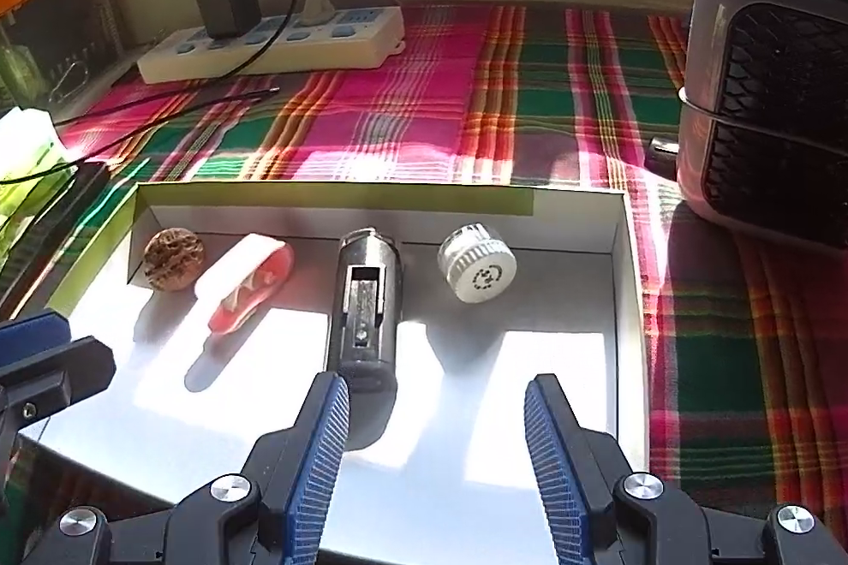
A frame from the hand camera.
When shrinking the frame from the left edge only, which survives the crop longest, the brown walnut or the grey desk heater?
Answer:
The grey desk heater.
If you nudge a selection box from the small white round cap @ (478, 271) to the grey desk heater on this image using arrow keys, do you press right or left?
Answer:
Right.
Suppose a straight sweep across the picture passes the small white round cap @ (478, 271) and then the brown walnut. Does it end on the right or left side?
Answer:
Left.
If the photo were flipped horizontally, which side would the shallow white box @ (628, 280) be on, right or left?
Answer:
Left.
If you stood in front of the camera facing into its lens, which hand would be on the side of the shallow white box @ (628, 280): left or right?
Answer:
Left.
